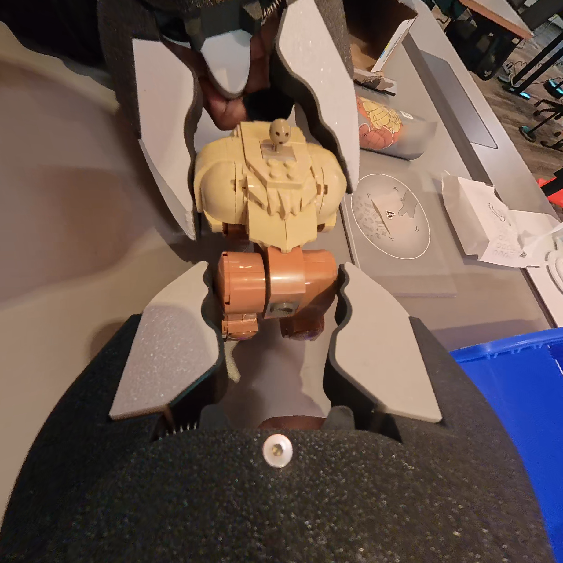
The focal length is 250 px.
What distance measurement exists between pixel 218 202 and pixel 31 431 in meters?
0.150

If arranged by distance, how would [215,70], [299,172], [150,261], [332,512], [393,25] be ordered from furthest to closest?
[393,25], [150,261], [215,70], [299,172], [332,512]

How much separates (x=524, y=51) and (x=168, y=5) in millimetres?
6425

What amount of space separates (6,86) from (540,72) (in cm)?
535.1

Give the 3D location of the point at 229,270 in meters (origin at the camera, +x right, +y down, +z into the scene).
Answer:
(-0.023, -0.005, 0.109)

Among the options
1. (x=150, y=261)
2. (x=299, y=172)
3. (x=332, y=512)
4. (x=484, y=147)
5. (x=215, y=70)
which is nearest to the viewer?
(x=332, y=512)

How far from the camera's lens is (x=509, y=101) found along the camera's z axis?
332.7cm

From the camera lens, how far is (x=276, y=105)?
0.165 m

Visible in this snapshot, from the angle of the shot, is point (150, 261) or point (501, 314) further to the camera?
point (501, 314)

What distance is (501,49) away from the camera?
6.523 ft

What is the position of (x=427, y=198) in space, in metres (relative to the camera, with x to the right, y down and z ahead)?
(0.187, -0.107, 0.319)

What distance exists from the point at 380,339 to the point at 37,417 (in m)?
0.174

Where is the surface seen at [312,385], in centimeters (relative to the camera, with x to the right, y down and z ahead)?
(2.2, 7.7, 18.2)

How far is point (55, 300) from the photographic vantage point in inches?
5.79

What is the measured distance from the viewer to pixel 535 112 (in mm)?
3419

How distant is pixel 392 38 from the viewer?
0.347 meters

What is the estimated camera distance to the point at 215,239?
0.199 m

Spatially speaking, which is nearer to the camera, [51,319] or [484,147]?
[51,319]

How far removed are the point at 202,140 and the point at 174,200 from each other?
13.6 cm

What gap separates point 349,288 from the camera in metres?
0.105

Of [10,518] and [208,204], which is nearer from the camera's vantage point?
[10,518]

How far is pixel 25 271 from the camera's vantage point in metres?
0.147

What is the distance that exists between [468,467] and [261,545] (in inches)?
1.74
